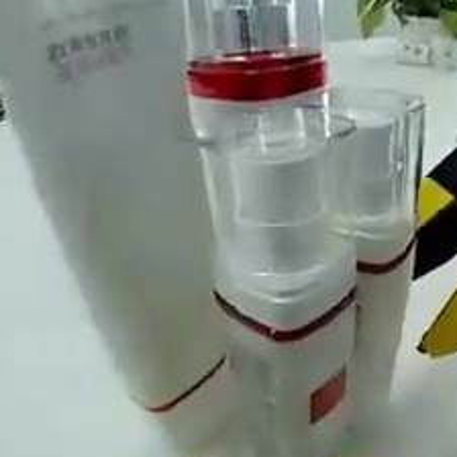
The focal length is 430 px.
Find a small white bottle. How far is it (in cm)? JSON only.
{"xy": [286, 268], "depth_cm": 8.5}
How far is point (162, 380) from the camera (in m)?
0.130
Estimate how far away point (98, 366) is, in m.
0.196
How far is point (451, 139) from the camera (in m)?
0.439
